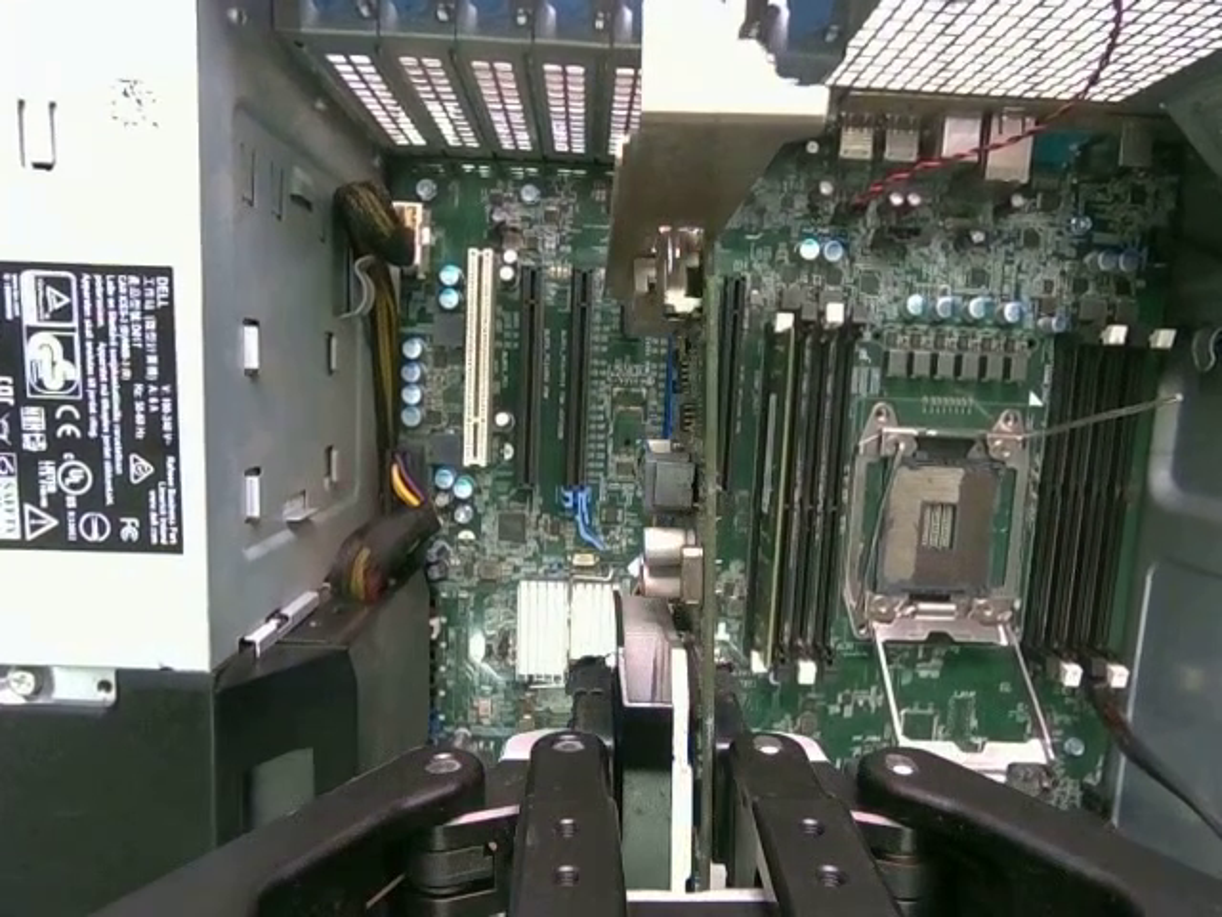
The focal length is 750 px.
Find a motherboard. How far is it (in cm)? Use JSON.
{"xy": [923, 524], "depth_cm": 32.3}
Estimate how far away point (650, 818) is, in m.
0.116
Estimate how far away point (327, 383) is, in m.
0.252
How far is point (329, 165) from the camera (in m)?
0.242
